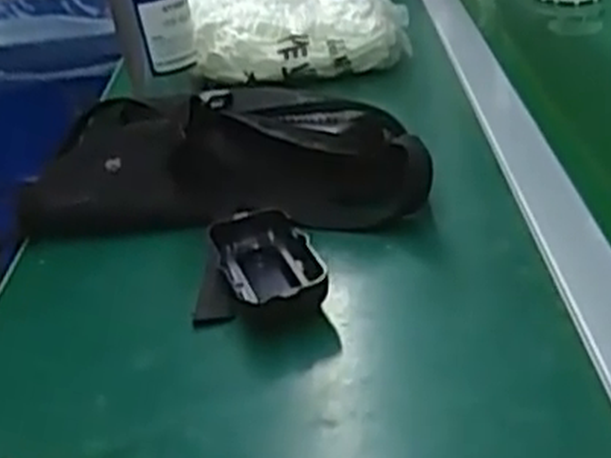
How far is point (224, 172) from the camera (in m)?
0.64
